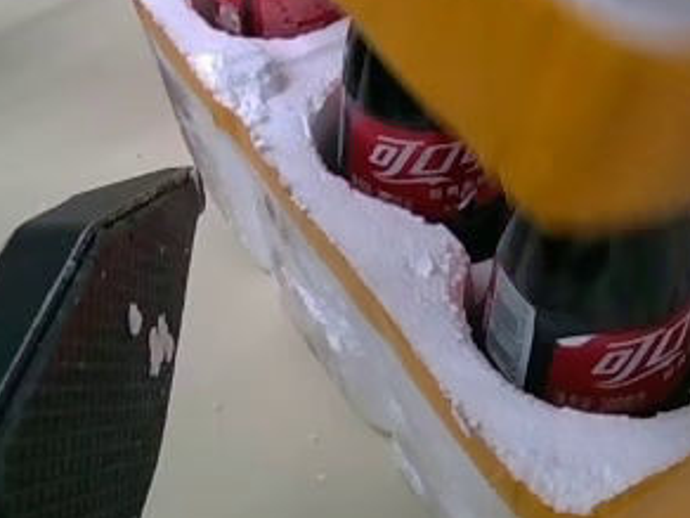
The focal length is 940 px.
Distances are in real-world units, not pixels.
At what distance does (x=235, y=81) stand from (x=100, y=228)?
0.681 feet

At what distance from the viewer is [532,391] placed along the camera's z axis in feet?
0.726

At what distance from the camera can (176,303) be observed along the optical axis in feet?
0.311

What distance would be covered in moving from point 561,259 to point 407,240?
55mm

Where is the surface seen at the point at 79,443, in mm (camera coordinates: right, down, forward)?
(-20, 13, 72)

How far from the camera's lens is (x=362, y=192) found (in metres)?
0.251

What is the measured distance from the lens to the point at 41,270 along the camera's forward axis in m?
0.073

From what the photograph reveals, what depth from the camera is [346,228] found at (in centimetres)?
24.3

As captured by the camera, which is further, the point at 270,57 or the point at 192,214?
the point at 270,57

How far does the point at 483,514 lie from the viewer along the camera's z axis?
0.746 feet

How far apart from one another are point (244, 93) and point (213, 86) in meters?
0.011

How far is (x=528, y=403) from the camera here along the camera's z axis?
0.206m

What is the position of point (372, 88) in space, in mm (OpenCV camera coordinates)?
(7, -45, 245)

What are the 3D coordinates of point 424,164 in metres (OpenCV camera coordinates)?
(0.021, -0.025, 0.250)

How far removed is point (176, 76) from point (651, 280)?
0.615 feet

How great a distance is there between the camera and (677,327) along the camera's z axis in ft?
0.661

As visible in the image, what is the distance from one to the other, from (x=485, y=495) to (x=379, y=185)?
0.087m

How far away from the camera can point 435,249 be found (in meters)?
0.236
